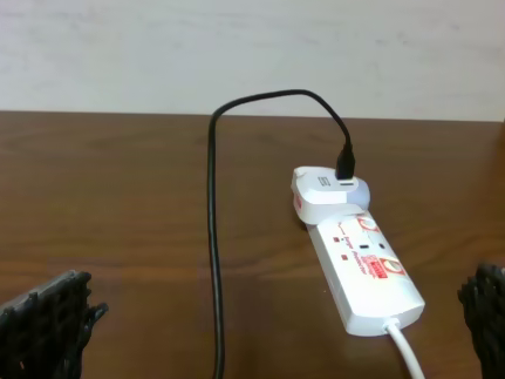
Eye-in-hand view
the white adapter at (x=380, y=302) lateral position vs fingertips = Right: 82 mm
the white adapter at (x=380, y=302) ahead of fingertips along the gripper's pointing direction = 142 mm
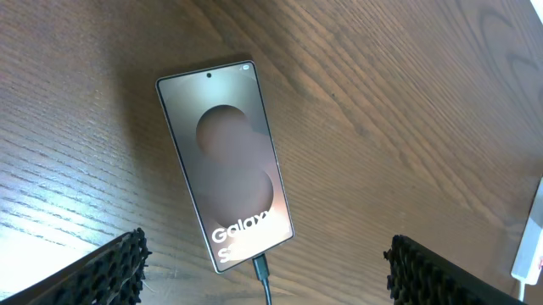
the phone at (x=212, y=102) lateral position vs fingertips = Left: 46 mm
the phone ahead of fingertips along the gripper's pointing direction = 133 mm
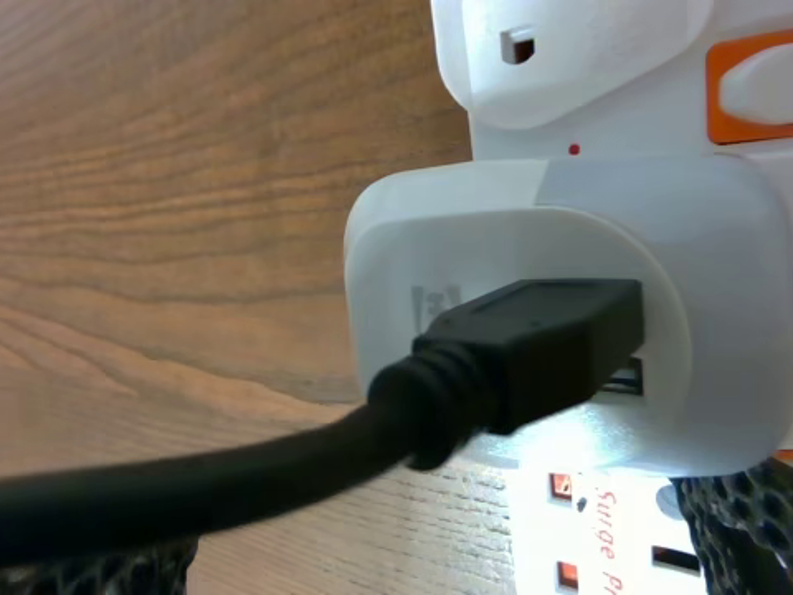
the white adapter at (x=674, y=222) lateral position vs fingertips = Right: 31 mm
